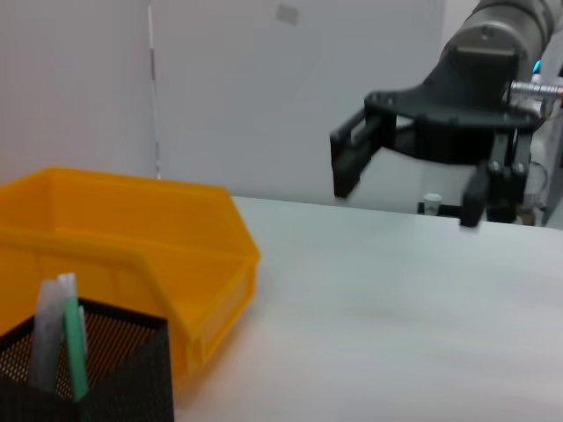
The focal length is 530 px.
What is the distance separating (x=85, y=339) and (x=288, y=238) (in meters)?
0.39

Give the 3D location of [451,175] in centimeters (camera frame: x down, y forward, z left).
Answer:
(-17.6, 251.8, -82.3)

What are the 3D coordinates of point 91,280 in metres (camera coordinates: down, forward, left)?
(0.047, 0.373, 0.127)

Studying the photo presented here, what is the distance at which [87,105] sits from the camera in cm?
64.2

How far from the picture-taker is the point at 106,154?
696 mm

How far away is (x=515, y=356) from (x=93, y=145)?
516mm

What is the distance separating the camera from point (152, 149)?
81.8 centimetres

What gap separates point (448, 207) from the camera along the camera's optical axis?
260.2cm

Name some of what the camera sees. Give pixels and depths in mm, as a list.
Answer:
- trash can (133,255): 351 mm

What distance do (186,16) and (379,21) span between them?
0.26 metres

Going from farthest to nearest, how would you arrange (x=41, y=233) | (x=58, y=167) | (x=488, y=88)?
(x=58, y=167), (x=41, y=233), (x=488, y=88)

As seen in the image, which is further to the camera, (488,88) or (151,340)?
(488,88)

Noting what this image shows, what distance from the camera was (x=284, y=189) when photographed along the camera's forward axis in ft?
2.66

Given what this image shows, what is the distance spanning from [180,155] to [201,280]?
370mm

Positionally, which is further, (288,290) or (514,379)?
(288,290)

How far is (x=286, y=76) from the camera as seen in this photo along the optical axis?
2.462 ft

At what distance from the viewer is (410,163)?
761mm

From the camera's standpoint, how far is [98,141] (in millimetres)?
676
